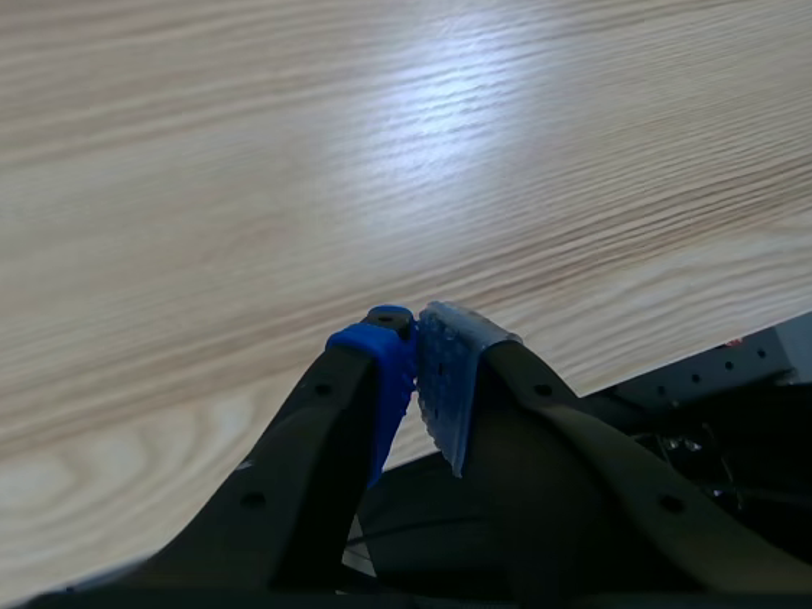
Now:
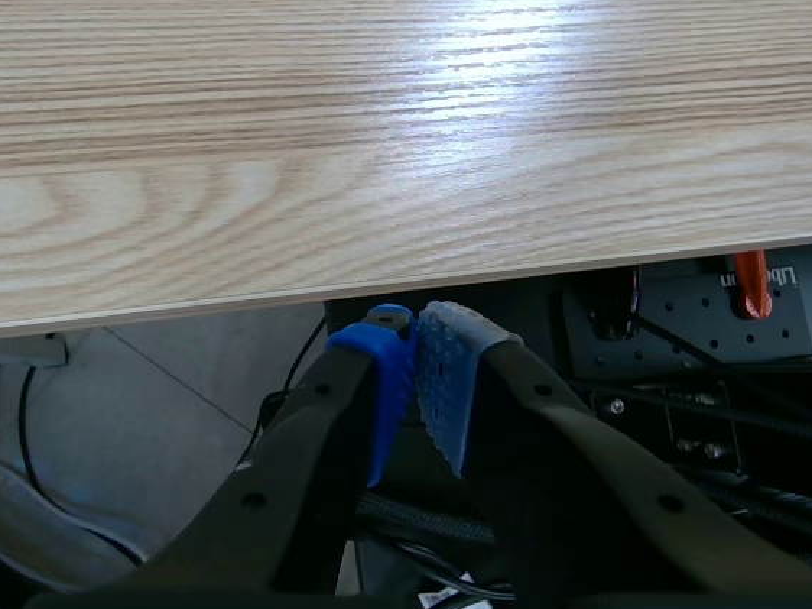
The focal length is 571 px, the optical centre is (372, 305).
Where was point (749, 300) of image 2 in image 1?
hidden
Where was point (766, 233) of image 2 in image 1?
[680, 353]
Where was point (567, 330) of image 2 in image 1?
hidden
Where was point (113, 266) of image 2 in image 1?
[129, 517]
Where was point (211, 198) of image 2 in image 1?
[200, 439]
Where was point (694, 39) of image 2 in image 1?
[584, 196]
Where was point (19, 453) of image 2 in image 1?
hidden
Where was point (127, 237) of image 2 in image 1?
[137, 489]
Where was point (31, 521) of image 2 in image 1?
out of view
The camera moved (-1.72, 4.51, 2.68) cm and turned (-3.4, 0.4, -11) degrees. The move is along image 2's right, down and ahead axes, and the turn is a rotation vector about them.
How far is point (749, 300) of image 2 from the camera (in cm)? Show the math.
Same point in image 1: hidden, so can't triangulate
Depth ≈ 39.7 cm
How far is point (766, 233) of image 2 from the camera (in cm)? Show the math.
Same point in image 1: (680, 353)
Lens distortion: small
With the camera's turn undone = (680, 353) rotated by (3.4, -0.4, 11) degrees = (662, 376)
Shift in y = 376 - 233 = 143 px
Pixels from centre = 376 - 305 = 71 px
Depth = (focal length * move down - pixels from centre * move ahead) / shift = (571 * 4.51 - 71 * 2.68) / 143 = (2575.21 - 190.28) / 143 = 2384.93 / 143 = 16.7 cm
